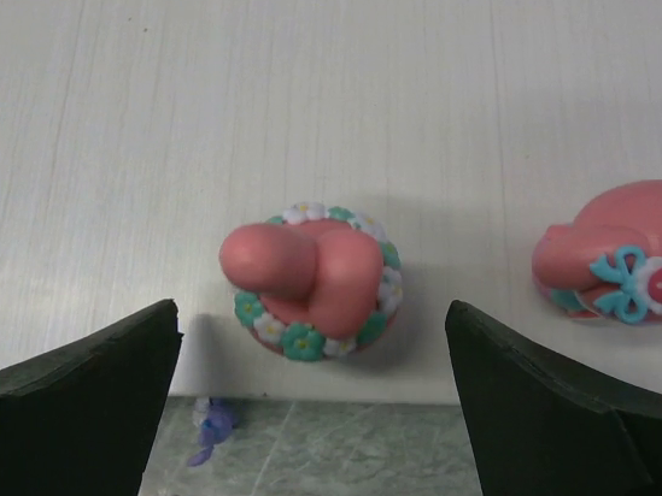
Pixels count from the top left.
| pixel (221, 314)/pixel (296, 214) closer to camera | pixel (296, 214) |
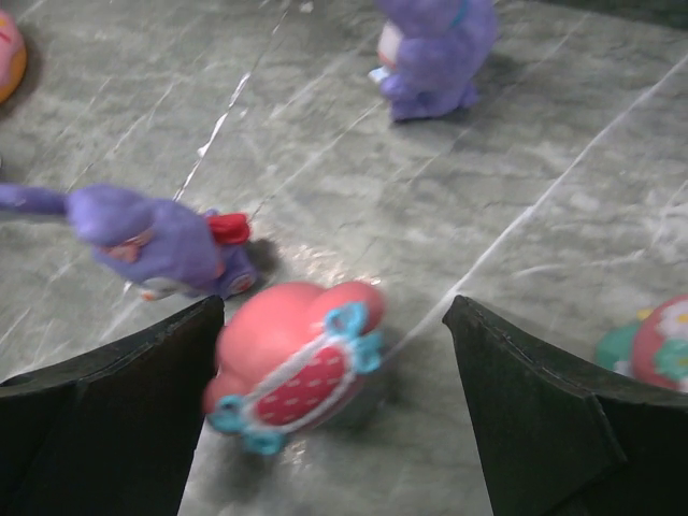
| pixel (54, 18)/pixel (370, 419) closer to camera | pixel (370, 419) |
